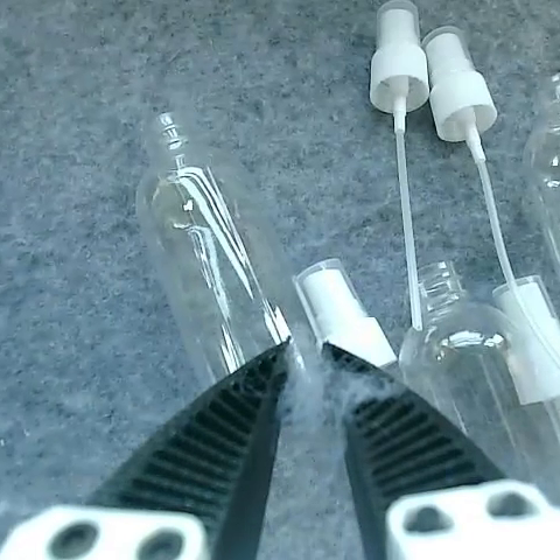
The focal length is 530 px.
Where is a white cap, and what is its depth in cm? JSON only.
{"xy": [341, 323], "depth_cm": 17.7}
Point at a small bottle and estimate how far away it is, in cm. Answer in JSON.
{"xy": [460, 362], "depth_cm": 17.8}
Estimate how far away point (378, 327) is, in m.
0.18
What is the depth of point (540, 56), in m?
0.23
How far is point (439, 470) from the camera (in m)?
0.09
